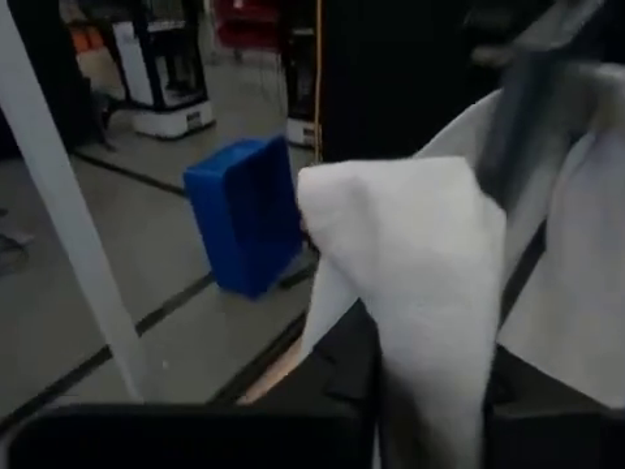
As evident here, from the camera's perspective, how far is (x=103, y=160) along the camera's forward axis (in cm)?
323.5

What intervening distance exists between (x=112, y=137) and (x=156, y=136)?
0.36m

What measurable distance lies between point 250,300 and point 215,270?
192mm

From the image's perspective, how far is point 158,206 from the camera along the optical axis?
2578 millimetres

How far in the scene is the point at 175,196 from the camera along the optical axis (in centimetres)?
268.9

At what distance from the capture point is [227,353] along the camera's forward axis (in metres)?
1.58

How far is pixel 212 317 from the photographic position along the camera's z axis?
68.71 inches

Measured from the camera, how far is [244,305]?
1.79m

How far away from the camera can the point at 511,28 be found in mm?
260

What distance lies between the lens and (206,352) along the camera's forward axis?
1.59m

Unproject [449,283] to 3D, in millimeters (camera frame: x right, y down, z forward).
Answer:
(25, 9, 74)

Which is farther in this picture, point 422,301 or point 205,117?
point 205,117

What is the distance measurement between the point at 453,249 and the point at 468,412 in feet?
0.09

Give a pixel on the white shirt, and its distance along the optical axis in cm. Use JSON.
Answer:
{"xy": [435, 378], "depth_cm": 7.2}

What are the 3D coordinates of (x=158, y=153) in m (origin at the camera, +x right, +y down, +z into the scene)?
(-1.158, -0.613, 3.313)

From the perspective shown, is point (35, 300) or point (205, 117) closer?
point (35, 300)

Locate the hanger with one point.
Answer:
(533, 90)

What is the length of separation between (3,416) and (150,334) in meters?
0.48

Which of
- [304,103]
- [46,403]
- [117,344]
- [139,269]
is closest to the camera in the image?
[117,344]
